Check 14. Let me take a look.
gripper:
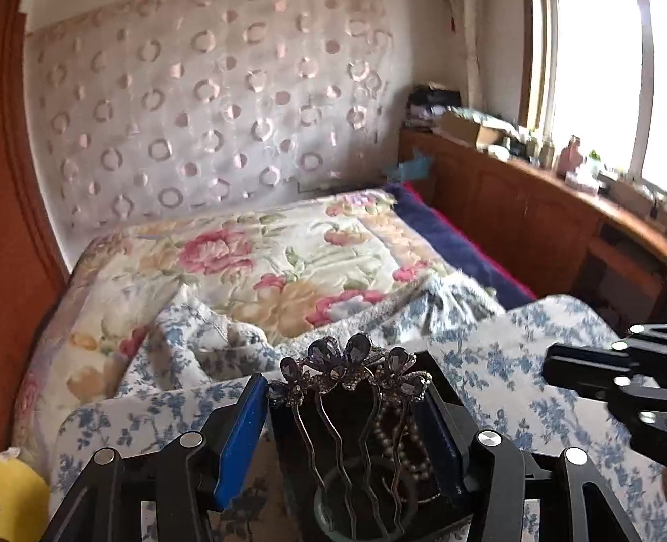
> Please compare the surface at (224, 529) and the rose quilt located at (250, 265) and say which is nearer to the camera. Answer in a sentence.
The surface at (224, 529) is nearer the lens.
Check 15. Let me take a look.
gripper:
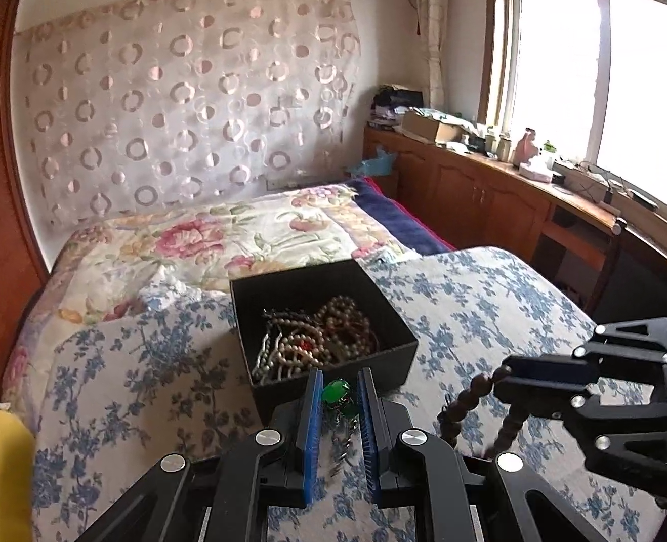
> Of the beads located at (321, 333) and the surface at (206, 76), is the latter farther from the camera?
Yes.
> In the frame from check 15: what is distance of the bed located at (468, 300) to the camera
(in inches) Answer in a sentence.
That's 14.1 inches.
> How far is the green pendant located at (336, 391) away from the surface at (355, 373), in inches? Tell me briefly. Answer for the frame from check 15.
Around 3.8 inches, point to point.
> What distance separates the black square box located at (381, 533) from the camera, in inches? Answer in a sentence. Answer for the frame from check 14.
Its depth is about 5.8 inches.
